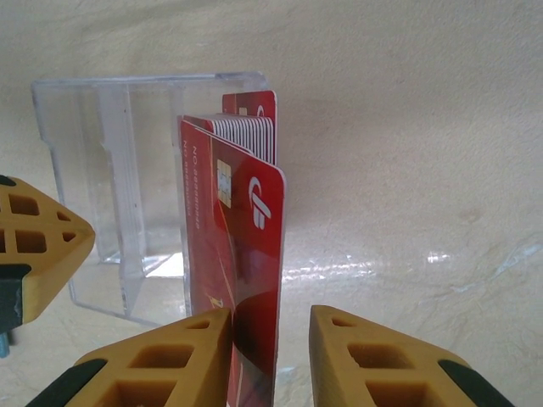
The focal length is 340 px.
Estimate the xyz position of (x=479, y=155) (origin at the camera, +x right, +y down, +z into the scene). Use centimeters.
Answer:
(9.7, -2.1, 15.3)

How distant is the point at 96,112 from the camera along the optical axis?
180 mm

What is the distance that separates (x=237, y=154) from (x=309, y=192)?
9.7 centimetres

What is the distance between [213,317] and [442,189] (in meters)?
0.129

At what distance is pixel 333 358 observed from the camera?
2.57 inches

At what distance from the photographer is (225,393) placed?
0.274ft

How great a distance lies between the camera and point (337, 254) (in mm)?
179

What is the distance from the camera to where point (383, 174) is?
16.3 centimetres

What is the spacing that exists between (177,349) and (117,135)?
0.470ft

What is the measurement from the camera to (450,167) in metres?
0.157

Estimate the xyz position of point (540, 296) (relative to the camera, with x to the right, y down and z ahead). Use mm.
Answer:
(136, 48, 166)

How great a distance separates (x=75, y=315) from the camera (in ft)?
0.733

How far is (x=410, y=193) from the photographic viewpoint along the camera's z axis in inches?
6.44

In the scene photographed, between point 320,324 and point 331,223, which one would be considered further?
point 331,223

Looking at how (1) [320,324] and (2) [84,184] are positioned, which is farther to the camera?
(2) [84,184]

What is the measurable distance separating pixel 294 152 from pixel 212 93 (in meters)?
0.050

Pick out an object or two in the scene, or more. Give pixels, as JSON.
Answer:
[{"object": "clear case", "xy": [110, 186]}]

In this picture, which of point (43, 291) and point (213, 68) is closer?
point (43, 291)
